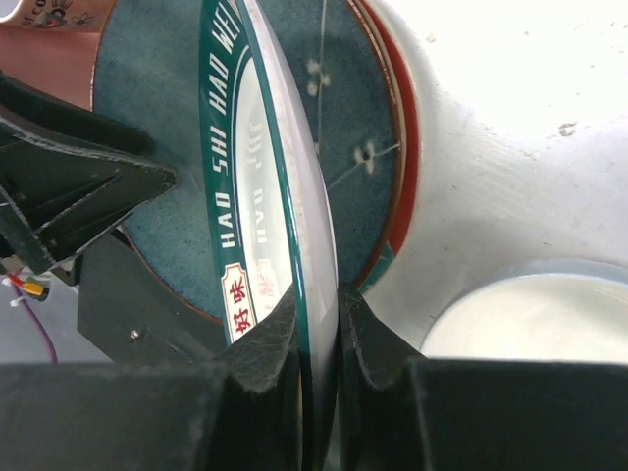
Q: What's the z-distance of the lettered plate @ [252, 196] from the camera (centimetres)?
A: 23.2
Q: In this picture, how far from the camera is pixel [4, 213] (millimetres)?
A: 185
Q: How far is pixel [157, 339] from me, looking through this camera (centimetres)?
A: 38.7
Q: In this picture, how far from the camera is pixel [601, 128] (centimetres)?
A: 18.1
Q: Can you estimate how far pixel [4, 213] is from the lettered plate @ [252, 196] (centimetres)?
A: 11.0
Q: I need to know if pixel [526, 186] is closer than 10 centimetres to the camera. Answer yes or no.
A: no
